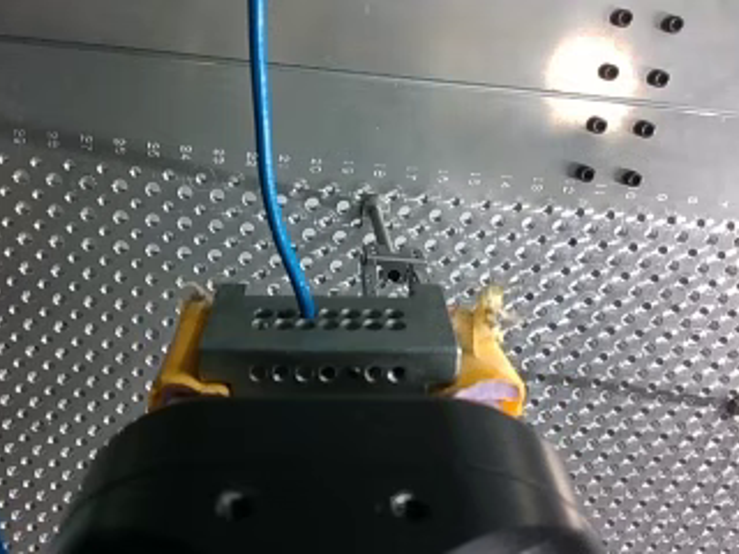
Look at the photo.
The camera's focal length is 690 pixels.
What distance separates pixel (105, 158) from the camera? Round it.
Answer:
approximately 42 cm
nearer the camera? pixel (698, 467) or pixel (315, 54)
Answer:
pixel (315, 54)
Tell me the distance from the viewpoint to pixel (160, 188). Round it.
Answer:
approximately 43 cm
How far do you reckon pixel (608, 398) is from pixel (504, 86)? Round it.
Answer:
approximately 24 cm
What distance separates pixel (608, 398) from the camera? Round it.
Answer:
approximately 51 cm
What's the camera depth reading for pixel (654, 211)? Round it.
Answer:
approximately 46 cm
Estimate, in the real 3D scene, the distance from pixel (698, 467) to pixel (315, 54). Round it.
Answer:
approximately 41 cm
